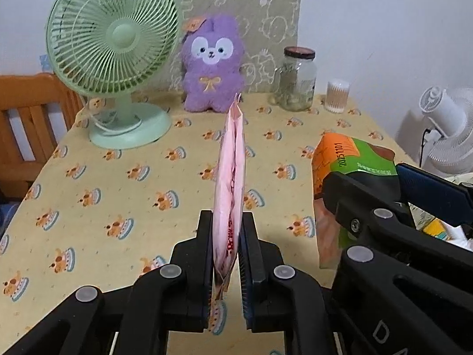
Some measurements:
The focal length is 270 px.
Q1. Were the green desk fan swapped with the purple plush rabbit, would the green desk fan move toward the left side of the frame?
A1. no

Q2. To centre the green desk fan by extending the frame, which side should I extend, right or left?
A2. left

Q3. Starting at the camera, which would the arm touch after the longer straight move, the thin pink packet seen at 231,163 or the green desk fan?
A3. the green desk fan

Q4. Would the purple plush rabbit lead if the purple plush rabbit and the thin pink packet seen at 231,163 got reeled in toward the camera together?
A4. no

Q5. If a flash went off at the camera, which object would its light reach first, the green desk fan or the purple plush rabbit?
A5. the green desk fan

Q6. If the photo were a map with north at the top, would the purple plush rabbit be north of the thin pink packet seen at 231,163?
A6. yes

